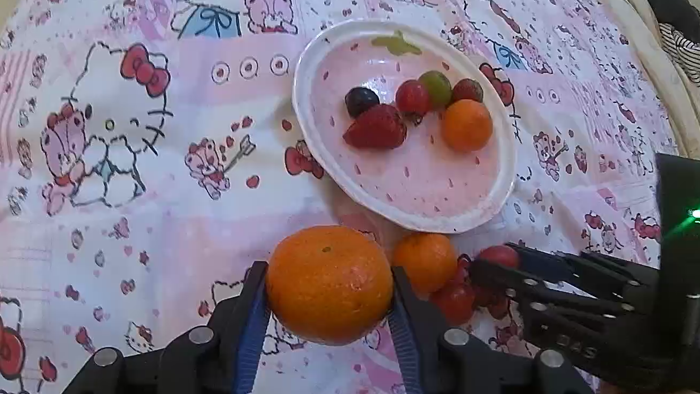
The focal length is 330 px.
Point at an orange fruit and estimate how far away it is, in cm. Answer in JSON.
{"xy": [329, 282], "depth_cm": 9.7}
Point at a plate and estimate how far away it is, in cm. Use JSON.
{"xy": [422, 185], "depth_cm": 24.8}
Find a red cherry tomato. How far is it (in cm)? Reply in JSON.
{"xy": [454, 299], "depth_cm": 19.7}
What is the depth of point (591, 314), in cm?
11.0
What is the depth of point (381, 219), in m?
0.22
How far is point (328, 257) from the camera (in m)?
0.10
